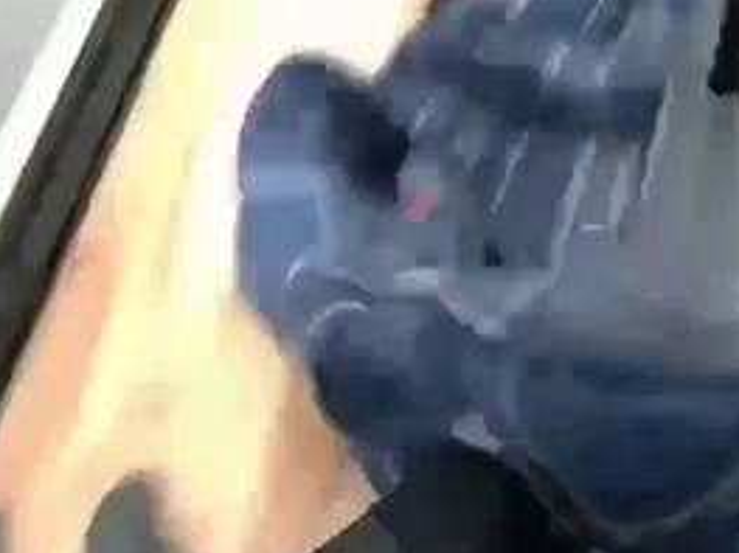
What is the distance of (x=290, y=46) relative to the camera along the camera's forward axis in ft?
1.462

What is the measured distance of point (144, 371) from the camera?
0.374 meters

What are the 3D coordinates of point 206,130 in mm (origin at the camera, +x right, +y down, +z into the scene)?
(-68, -64, 425)

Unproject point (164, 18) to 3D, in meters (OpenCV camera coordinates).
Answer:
(-0.090, -0.118, 0.448)

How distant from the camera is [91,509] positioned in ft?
1.148

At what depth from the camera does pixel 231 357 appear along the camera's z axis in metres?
0.377

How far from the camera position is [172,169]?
416mm

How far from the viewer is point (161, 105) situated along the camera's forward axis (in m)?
0.430

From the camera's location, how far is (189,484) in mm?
354

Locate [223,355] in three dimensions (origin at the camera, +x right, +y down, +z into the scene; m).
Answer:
(-0.054, 0.031, 0.377)

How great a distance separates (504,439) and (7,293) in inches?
13.12

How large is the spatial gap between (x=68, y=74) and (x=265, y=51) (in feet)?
0.270

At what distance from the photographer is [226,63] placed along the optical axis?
440mm

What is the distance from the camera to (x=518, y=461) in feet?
0.276
